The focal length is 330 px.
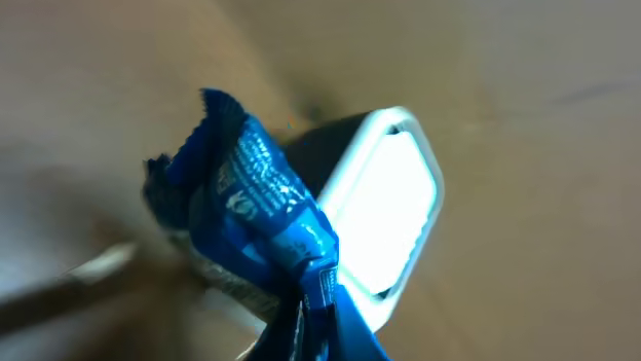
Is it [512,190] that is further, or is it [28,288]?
[512,190]

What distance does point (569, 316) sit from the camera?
456 mm

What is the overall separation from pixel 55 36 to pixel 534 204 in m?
0.360

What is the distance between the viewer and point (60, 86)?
0.125m

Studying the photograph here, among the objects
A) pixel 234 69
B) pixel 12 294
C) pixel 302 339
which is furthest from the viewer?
pixel 234 69

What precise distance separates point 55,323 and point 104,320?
0.015 metres

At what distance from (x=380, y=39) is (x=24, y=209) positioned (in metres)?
0.206

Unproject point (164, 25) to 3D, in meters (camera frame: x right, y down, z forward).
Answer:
(-0.080, -0.080, 0.170)

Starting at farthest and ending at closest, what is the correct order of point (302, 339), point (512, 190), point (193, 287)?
point (512, 190) > point (193, 287) > point (302, 339)

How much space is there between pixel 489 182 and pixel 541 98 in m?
0.091

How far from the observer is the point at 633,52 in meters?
0.198

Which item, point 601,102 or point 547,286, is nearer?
point 601,102

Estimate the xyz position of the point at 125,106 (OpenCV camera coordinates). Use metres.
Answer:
(-0.086, -0.033, 0.145)

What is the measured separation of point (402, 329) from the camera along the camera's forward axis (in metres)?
0.336

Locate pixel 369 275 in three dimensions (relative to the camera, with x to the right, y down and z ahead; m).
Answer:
(0.024, 0.047, 0.165)

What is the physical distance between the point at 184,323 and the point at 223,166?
0.105 meters

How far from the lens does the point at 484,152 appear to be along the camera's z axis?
0.275 meters

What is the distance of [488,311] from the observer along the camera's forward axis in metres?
0.495

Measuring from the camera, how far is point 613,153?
0.828ft

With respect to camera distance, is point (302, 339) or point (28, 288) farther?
point (28, 288)

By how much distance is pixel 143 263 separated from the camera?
0.139 metres

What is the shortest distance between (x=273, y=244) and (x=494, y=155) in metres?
0.252

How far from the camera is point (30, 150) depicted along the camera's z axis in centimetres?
11.4
